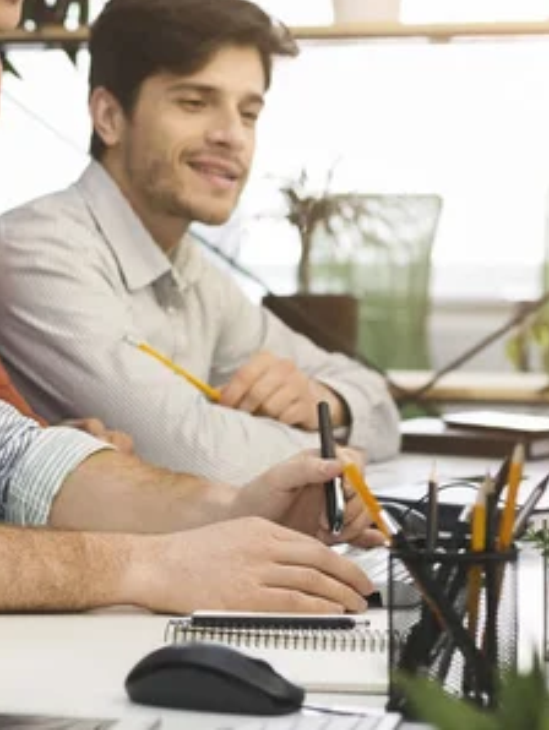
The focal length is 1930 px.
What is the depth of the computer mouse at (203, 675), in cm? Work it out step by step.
Edges: (126, 677), (305, 691)
Physical size across the view ≈ 11.7 cm
Apparent size = √((305 - 126)² + (691 - 677)²) = 180 px
Distance = focal length · physical size / apparent size = 1930 · 11.7 / 180 = 125.5 cm
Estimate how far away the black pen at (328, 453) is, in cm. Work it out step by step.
Edges: (325, 401), (337, 533)
Physical size across the view ≈ 12.3 cm
Apparent size = √((337 - 325)² + (533 - 401)²) = 133 px
Distance = focal length · physical size / apparent size = 1930 · 12.3 / 133 = 178.5 cm
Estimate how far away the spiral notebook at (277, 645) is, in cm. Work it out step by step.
Edges: (165, 639), (388, 645)
Physical size across the view ≈ 16.9 cm
Apparent size = √((388 - 165)² + (645 - 639)²) = 223 px
Distance = focal length · physical size / apparent size = 1930 · 16.9 / 223 = 146.3 cm
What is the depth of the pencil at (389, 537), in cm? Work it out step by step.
Edges: (345, 464), (449, 628)
Physical size across the view ≈ 12.1 cm
Apparent size = √((449 - 345)² + (628 - 464)²) = 194 px
Distance = focal length · physical size / apparent size = 1930 · 12.1 / 194 = 120.4 cm
